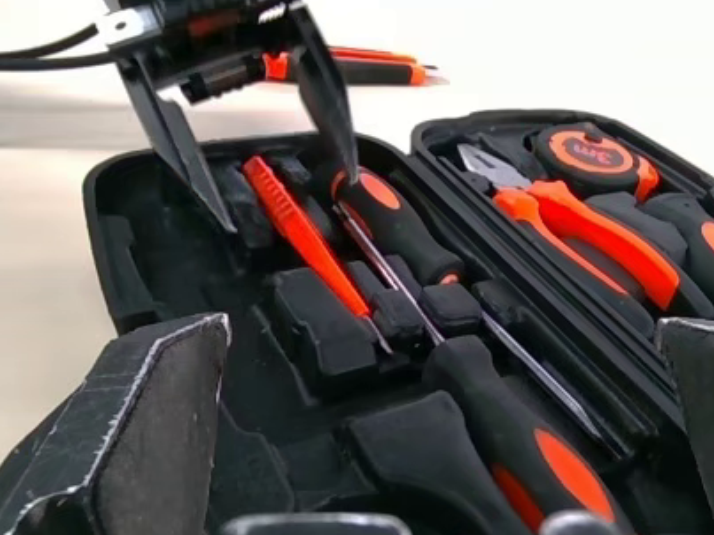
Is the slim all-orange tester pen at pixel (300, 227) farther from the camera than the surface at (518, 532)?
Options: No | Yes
Yes

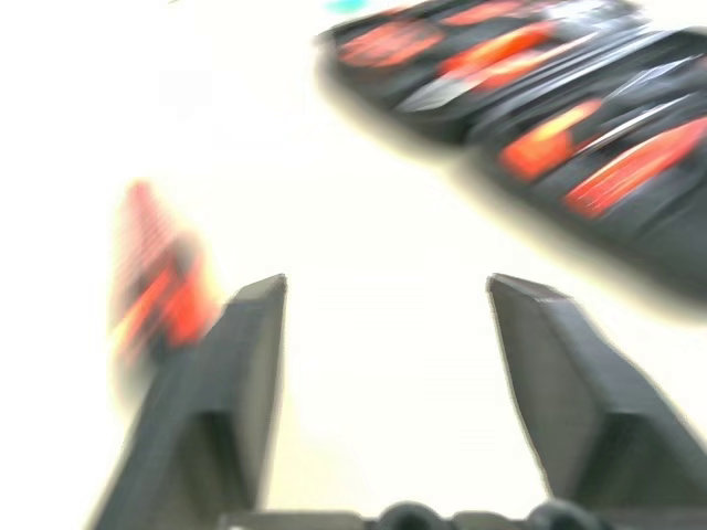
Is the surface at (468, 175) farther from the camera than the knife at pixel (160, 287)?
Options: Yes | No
Yes

